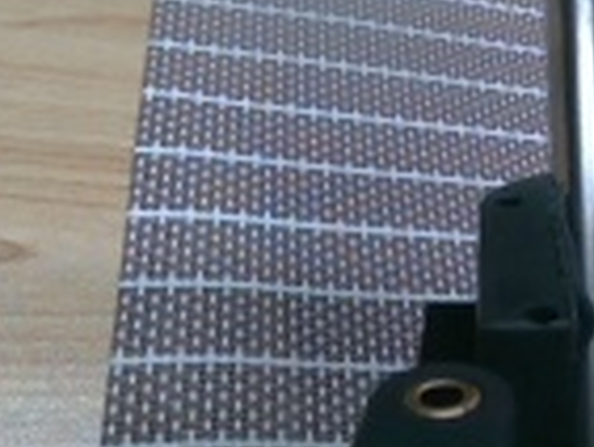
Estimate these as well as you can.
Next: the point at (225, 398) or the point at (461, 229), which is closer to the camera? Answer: The point at (225, 398)
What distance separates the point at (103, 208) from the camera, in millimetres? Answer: 149 mm
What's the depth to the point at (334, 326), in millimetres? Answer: 142 mm
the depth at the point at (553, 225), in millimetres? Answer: 88 mm
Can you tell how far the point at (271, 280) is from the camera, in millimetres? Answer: 145 mm
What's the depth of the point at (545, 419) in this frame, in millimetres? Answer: 73 mm
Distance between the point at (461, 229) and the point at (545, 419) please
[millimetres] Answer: 85 mm
